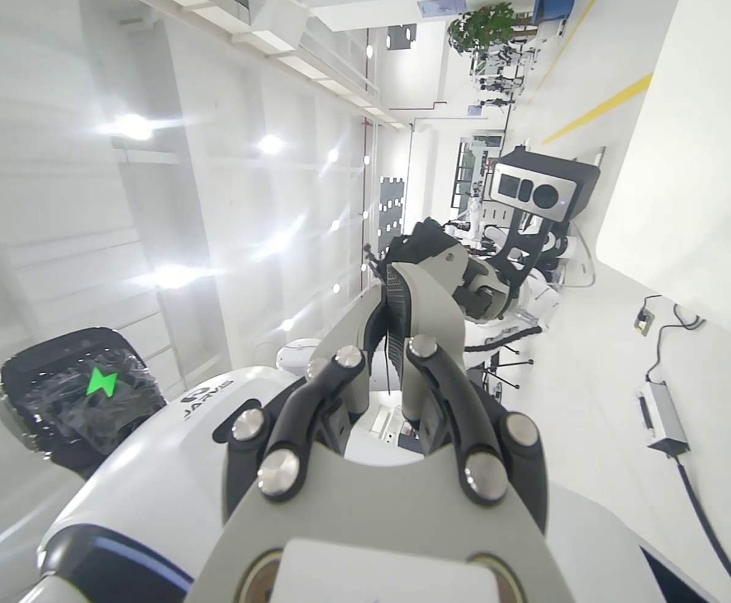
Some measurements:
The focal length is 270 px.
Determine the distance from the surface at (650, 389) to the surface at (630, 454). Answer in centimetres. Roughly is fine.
Around 43 cm.
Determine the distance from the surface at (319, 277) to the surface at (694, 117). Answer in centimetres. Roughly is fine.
Around 665 cm.
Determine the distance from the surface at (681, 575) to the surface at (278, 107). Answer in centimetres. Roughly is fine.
Around 634 cm.
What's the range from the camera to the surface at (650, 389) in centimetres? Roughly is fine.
Around 115 cm.
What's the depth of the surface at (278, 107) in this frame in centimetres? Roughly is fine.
Around 487 cm.
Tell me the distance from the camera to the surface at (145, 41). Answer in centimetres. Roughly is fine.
Around 334 cm.
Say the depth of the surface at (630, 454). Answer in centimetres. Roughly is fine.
Around 134 cm.
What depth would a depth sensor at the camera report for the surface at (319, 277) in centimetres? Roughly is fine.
Around 678 cm.
